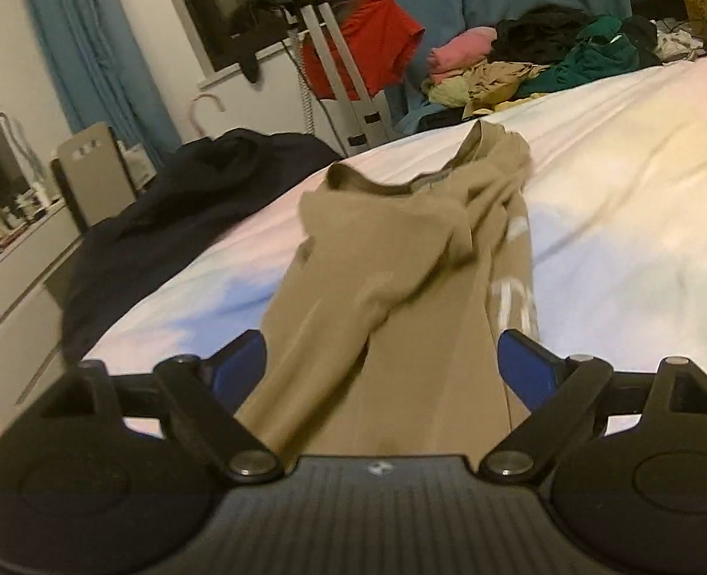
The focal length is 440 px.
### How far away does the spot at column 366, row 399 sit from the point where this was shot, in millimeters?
approximately 291 mm

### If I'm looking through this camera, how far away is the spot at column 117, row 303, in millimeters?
approximately 553 mm

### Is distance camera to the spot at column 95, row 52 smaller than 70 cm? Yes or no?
no

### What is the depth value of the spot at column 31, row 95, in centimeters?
approximately 149 cm

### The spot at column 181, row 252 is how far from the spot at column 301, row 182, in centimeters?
approximately 21 cm

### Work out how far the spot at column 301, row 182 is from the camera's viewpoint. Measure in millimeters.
approximately 650 mm

